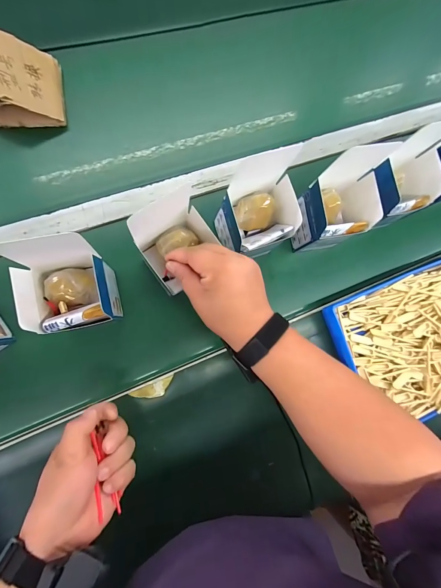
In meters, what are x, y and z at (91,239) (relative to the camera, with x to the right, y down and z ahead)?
(-0.184, -0.078, 0.402)

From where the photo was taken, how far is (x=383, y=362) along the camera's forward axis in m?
0.47

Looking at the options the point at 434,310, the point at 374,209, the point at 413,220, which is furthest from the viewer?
the point at 413,220

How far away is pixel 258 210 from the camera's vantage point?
15.44 inches

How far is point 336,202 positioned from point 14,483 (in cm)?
62.0

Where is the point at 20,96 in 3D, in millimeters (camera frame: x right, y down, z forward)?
(-276, -272, 387)

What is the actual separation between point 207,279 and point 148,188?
26.3cm

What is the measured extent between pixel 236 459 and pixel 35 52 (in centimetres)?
68.2

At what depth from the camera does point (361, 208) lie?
424mm

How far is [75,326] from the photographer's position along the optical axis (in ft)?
1.12

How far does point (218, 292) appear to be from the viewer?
11.18 inches

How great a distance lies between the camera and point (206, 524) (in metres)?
0.38

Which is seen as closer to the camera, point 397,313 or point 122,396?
point 122,396

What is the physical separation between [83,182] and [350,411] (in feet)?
1.59

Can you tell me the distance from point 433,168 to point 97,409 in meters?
0.58

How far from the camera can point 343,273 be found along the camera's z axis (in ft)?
2.32

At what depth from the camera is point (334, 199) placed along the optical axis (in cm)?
41.4

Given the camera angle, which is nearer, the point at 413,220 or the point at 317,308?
the point at 317,308

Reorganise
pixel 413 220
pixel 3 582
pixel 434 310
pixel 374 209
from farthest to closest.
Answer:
pixel 413 220 > pixel 434 310 > pixel 374 209 > pixel 3 582

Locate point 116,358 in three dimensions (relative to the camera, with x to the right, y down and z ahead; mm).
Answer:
(-170, 106, 457)

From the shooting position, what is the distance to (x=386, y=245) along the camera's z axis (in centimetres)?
67.1

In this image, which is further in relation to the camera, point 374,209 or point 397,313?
point 397,313

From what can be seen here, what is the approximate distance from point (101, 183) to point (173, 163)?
0.12 meters
